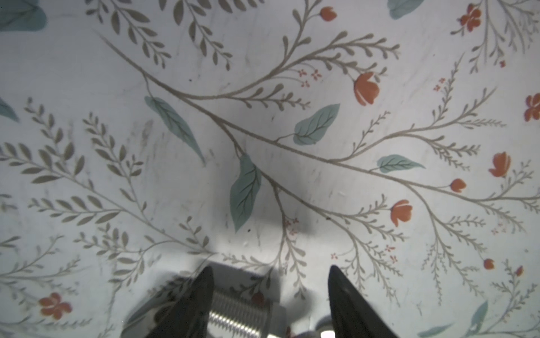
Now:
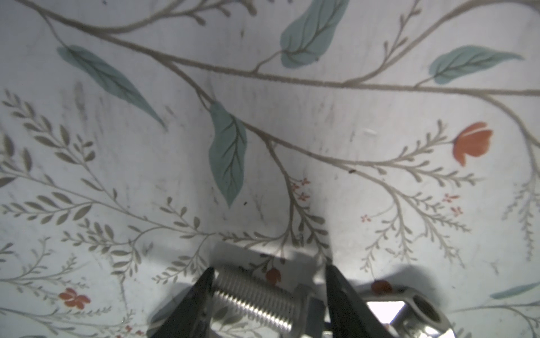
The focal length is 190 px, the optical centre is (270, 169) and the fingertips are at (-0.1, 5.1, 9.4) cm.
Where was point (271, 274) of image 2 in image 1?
[256, 298]
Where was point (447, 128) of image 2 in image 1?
[387, 200]
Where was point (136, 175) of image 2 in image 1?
[169, 194]
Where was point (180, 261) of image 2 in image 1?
[180, 275]
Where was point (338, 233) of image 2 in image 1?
[314, 265]
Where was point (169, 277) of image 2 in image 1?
[164, 291]
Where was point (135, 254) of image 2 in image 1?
[140, 263]
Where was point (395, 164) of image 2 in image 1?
[356, 218]
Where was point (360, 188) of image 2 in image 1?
[333, 232]
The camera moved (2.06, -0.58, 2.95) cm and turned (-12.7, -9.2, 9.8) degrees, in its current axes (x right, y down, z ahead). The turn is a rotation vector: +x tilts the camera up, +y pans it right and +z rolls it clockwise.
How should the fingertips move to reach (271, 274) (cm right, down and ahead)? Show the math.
In image 1: (256, 298)
Lens distortion: small
With the camera's turn undone = (256, 298) rotated by (12.7, 9.2, -9.8) degrees = (303, 243)
Disparity in x = 303 - 271 = 32 px
Pixels from centre = 303 - 270 = 33 px
Depth = (focal length × move right - pixels from centre × move ahead) / disparity = (190 × 2.06 - 33 × 2.95) / 32 = (391.4 - 97.35) / 32 = 294.05 / 32 = 9.2 cm
Right of the camera ≈ 0.1 cm
Down from the camera ≈ 4.8 cm
Offset = (right, down, depth) - fingertips = (0.1, 4.8, 9.2) - (-0.1, 5.1, 9.4) = (0.2, -0.3, -0.2) cm
If I closed now, would that point be between the fingertips? yes
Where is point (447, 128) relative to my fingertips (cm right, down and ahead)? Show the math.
In image 1: (387, 200)
Lens distortion: small
With the camera's turn undone = (387, 200) rotated by (12.7, 9.2, -9.8) degrees = (434, 133)
Disparity in x = 434 - 447 = -13 px
Pixels from centre = 434 - 270 = 164 px
Depth = (focal length × move right - pixels from centre × move ahead) / disparity = (190 × 2.06 - 164 × 2.95) / (-13) = (391.4 - 483.8) / (-13) = -92.4 / (-13) = 7.1 cm
Right of the camera = (x - centre x) × depth / focal length = (447 - 270) × 7.1 / 190 = 6.6 cm
Down from the camera = (y - centre y) × depth / focal length = (128 - 169) × 7.1 / 190 = -1.5 cm
Offset = (right, down, depth) - fingertips = (6.6, -1.5, 7.1) - (-0.1, 5.1, 9.4) = (6.7, -6.6, -2.3) cm
If I closed now, would that point be between the fingertips? no
